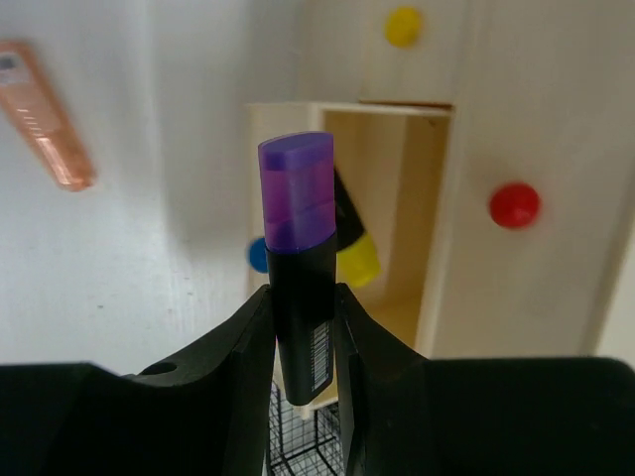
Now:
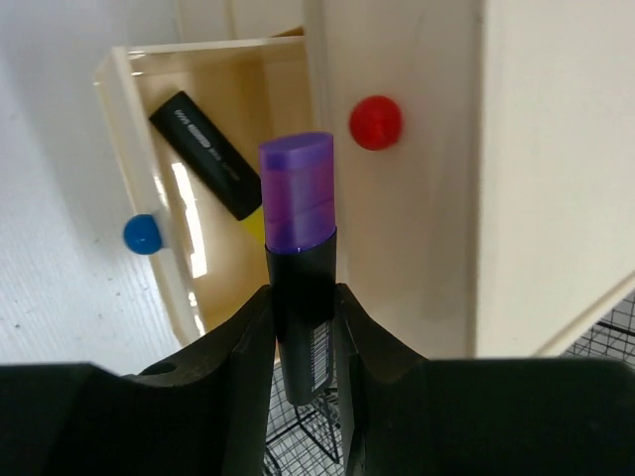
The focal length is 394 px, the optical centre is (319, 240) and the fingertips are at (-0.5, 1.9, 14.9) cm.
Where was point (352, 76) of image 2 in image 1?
[498, 156]
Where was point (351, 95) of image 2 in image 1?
[489, 175]
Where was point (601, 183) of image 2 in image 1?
out of view
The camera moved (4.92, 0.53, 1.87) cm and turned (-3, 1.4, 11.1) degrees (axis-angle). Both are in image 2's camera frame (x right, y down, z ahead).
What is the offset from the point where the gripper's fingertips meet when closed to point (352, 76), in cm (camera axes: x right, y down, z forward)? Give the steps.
In image 1: (498, 156)
Lens distortion: small
With the camera's turn undone = (498, 156) rotated by (3, -1.4, -11.1) degrees = (468, 103)
Parallax in x = 468 − 352 = 116 px
Pixels from centre = 468 − 319 = 149 px
Depth = (focal length × move right − pixels from centre × move ahead) ÷ parallax = (394 × 4.92 − 149 × 1.87) ÷ 116 = (1938.48 − 278.63) ÷ 116 = 1659.85 ÷ 116 = 14.3 cm
Right of the camera = (x − centre x) × depth ÷ focal length = (352 − 319) × 14.3 ÷ 394 = 1.2 cm
Down from the camera = (y − centre y) × depth ÷ focal length = (76 − 240) × 14.3 ÷ 394 = -6.0 cm
From the fingertips = (right, down, depth) − fingertips = (1.2, -6.0, 14.3) − (-0.5, 1.9, 14.9) = (1.7, -7.9, -0.6) cm
Between the fingers? no
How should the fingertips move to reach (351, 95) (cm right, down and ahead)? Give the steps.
In image 1: (489, 175)
Lens distortion: small
With the camera's turn undone = (489, 175) rotated by (3, -1.4, -11.1) degrees = (462, 124)
Parallax in x = 462 − 351 = 111 px
Pixels from centre = 462 − 319 = 143 px
Depth = (focal length × move right − pixels from centre × move ahead) ÷ parallax = (394 × 4.92 − 143 × 1.87) ÷ 111 = (1938.48 − 267.41) ÷ 111 = 1671.07 ÷ 111 = 15.1 cm
Right of the camera = (x − centre x) × depth ÷ focal length = (351 − 319) × 15.1 ÷ 394 = 1.2 cm
Down from the camera = (y − centre y) × depth ÷ focal length = (95 − 240) × 15.1 ÷ 394 = -5.6 cm
From the fingertips = (right, down, depth) − fingertips = (1.2, -5.6, 15.1) − (-0.5, 1.9, 14.9) = (1.7, -7.5, 0.2) cm
Between the fingers? no
